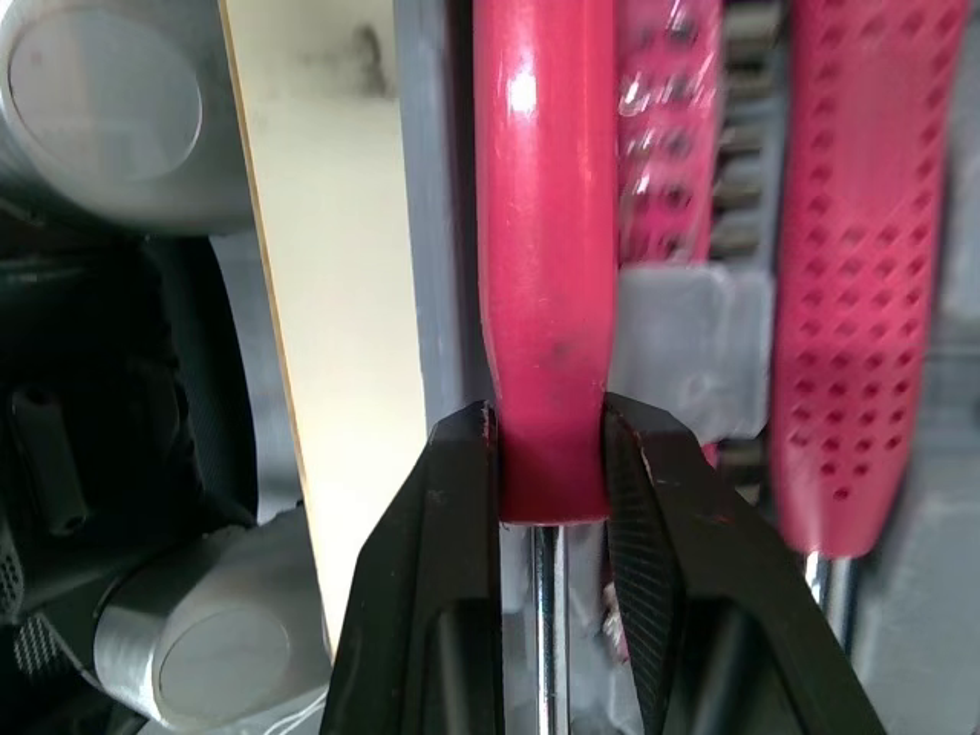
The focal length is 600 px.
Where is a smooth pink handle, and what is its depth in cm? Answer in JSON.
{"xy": [544, 231], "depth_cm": 8.1}
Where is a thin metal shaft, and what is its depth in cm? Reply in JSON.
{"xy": [547, 613], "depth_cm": 10.5}
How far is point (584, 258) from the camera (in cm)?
8.2
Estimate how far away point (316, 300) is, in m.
0.14
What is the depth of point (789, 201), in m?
0.10
